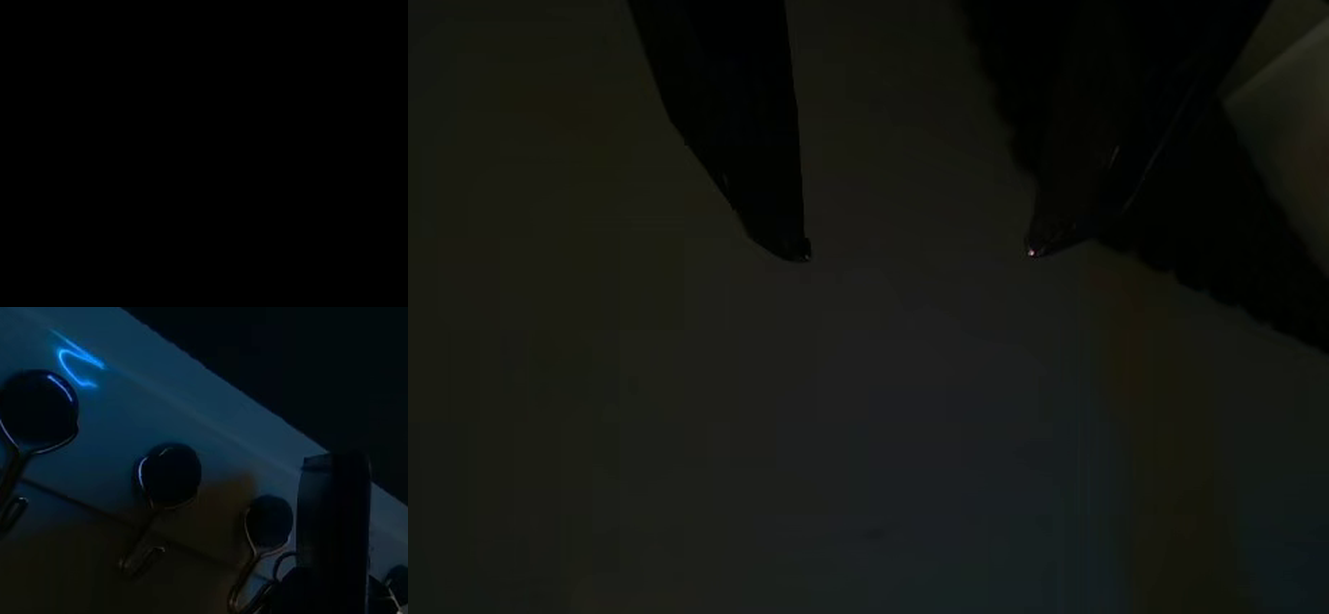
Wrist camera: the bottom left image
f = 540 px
<question>Of the two, the hook at (x=264, y=531) and the spot at (x=33, y=575), which is closest to the camera?</question>
<answer>spot at (x=33, y=575)</answer>
<question>Tell me the distance from the viewpoint to the spot at (x=238, y=444). Use centimetres.</question>
<answer>18.6</answer>
<question>Which of the spot at (x=73, y=476) and the spot at (x=227, y=430) is the camera farther from?</question>
<answer>spot at (x=227, y=430)</answer>
<question>distance from the hook at (x=264, y=531) to the spot at (x=250, y=345)? Use centimetres.</question>
<answer>6.4</answer>
<question>camera distance: the spot at (x=332, y=411) less than the spot at (x=93, y=570)? Yes or no?</question>
<answer>No.</answer>
